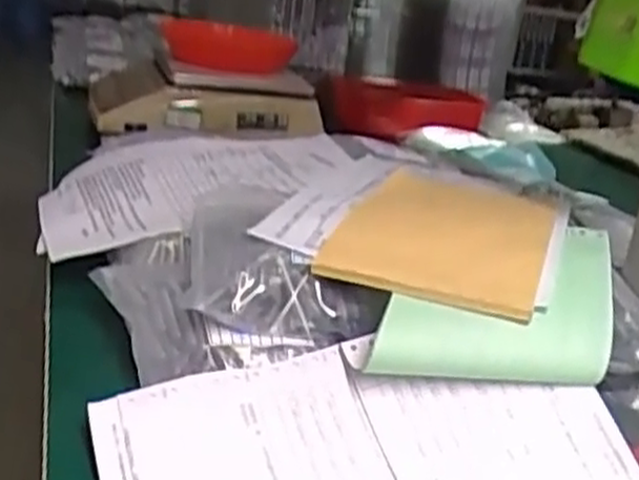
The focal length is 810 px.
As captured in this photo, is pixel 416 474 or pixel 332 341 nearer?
pixel 416 474

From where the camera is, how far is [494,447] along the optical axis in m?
0.48

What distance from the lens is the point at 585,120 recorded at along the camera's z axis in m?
1.85

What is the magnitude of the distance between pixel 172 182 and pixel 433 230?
318 millimetres

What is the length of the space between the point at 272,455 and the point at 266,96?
0.91 meters

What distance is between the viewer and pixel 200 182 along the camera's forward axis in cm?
82.2

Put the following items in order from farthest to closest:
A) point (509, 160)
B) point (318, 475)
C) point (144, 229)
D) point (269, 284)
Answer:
point (509, 160) > point (144, 229) > point (269, 284) > point (318, 475)

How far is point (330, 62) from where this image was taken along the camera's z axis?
5.910ft

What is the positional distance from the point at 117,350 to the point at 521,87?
1.72m

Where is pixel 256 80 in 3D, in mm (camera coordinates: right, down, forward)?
(-98, -252, 1271)

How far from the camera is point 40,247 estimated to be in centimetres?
71.1

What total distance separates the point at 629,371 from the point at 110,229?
1.433 ft

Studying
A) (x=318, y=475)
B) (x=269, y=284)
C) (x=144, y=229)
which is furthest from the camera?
(x=144, y=229)

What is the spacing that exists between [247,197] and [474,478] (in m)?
0.30

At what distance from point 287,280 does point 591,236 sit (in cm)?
23.2

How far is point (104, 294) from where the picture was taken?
2.043 feet

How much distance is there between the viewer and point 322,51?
1.78 metres

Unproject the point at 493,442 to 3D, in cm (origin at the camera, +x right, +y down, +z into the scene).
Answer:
(10.4, 12.1, 48.0)

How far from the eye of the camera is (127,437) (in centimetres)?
47.1

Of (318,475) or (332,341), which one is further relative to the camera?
(332,341)

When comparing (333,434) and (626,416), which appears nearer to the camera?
(333,434)

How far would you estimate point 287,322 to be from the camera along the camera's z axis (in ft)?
1.78

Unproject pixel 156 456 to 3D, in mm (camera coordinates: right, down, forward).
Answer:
(-91, 120, 457)
